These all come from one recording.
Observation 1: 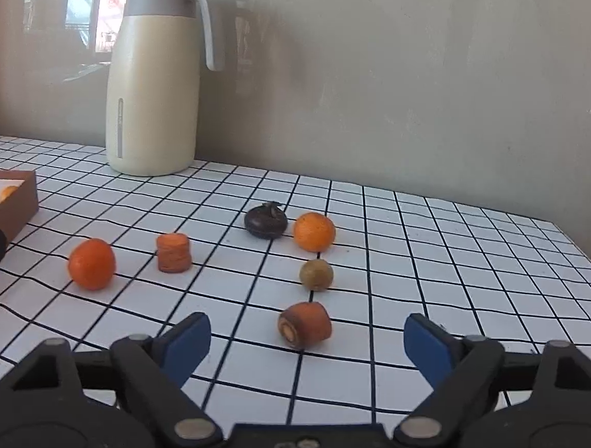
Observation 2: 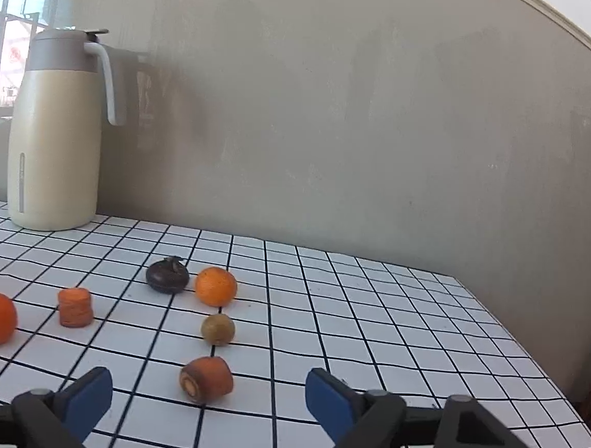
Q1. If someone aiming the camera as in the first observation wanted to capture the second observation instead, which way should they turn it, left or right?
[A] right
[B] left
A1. A

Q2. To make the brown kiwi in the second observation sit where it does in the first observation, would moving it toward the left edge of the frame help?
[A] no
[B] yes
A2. A

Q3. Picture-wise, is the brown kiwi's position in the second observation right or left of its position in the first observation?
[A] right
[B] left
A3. B

